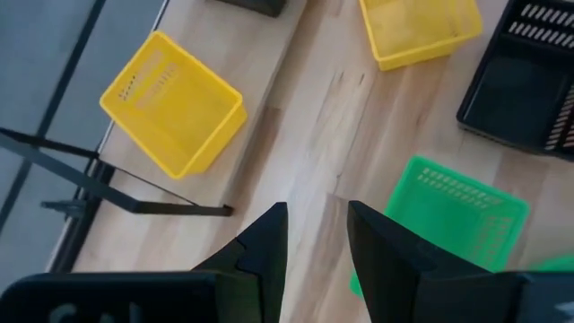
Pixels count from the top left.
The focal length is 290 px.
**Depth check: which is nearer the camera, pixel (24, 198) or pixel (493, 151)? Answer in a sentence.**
Comparing how far pixel (24, 198) and pixel (493, 151) are from the camera, the nearer is pixel (493, 151).

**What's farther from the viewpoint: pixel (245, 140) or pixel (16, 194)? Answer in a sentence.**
Ranking pixel (245, 140) and pixel (16, 194) by depth, the farther comes out as pixel (16, 194).

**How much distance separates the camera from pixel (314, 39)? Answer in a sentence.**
From where the picture was taken, pixel (314, 39) is about 16.0 in away.

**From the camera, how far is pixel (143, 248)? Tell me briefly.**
Judging by eye, pixel (143, 248) is 16.2 in from the camera.

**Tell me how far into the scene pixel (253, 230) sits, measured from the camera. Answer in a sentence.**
From the viewpoint of this photo, pixel (253, 230) is 3.2 in away.

